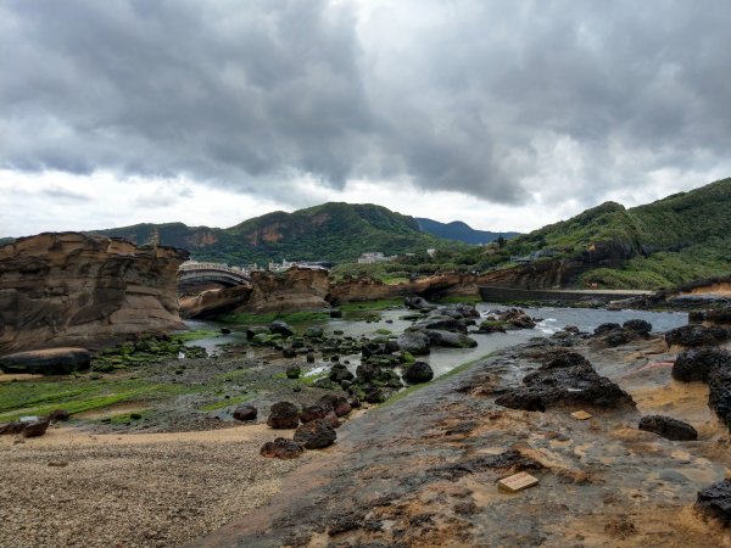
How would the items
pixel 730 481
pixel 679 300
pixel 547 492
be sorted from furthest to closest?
pixel 679 300
pixel 547 492
pixel 730 481

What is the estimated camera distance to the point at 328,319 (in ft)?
242

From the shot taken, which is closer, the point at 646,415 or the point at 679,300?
the point at 646,415

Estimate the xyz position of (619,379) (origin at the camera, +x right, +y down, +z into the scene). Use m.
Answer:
(12.10, 5.02, 22.17)

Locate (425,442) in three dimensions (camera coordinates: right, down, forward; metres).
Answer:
(1.97, 5.50, 15.17)

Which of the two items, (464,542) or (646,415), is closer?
(464,542)

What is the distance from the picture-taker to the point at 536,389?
1883 centimetres

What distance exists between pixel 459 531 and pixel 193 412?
17.3m

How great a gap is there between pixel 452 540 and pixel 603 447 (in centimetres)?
631

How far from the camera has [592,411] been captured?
1633 cm

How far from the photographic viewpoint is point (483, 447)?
13.6m

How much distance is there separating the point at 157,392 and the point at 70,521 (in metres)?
17.8

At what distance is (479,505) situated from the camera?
975 centimetres

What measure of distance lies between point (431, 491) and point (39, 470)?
35.4 feet

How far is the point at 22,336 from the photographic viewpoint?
40375 millimetres

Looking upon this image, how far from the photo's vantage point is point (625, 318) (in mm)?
60188

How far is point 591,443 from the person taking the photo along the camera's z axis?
13.0m

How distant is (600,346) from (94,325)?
4546 cm

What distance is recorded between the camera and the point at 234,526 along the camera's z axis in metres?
10.4

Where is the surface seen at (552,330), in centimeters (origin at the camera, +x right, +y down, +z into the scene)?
(2100, 636, 5225)

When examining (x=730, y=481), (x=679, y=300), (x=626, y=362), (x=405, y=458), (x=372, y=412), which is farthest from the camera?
(x=679, y=300)

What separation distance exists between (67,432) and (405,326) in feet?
142

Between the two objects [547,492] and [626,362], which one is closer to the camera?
[547,492]
